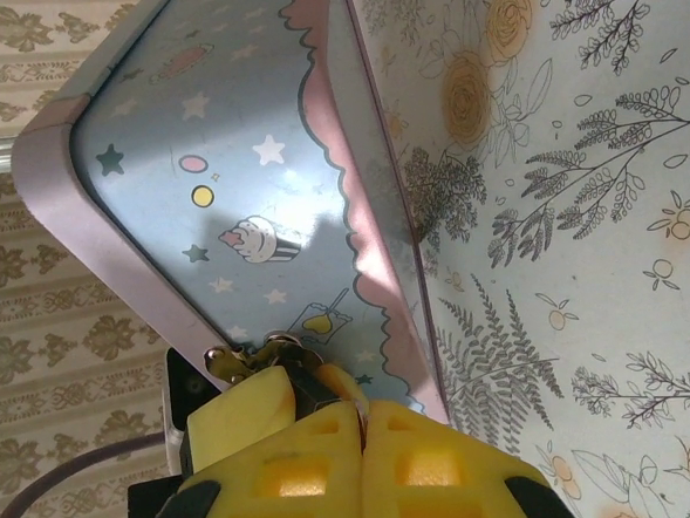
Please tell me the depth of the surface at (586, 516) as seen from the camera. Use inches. The surface at (586, 516) sits about 7.1 inches away.
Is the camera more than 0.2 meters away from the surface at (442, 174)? yes
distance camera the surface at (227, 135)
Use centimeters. About 9.5 centimeters.
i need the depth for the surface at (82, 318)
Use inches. Its depth is about 27.2 inches.
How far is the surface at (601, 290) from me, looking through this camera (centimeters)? Roughly 15.2 centimeters.
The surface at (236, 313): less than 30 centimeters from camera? yes
